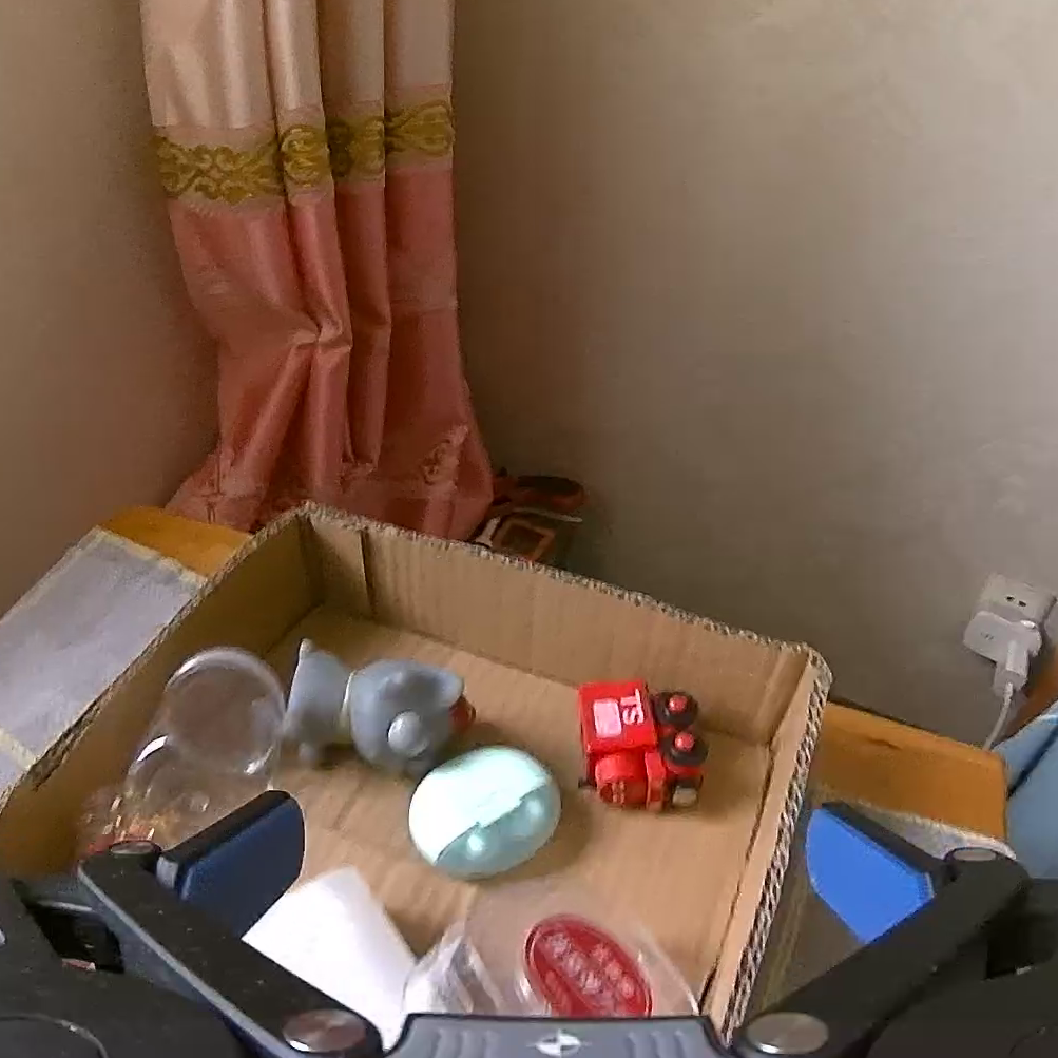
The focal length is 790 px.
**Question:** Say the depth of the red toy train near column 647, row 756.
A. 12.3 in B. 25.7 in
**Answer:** A

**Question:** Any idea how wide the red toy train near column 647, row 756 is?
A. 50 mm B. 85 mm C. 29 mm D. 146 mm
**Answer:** A

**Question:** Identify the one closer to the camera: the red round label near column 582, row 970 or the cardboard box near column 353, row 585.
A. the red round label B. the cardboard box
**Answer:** A

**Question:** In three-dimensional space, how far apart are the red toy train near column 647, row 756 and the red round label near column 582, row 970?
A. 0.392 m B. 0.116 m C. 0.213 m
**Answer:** B

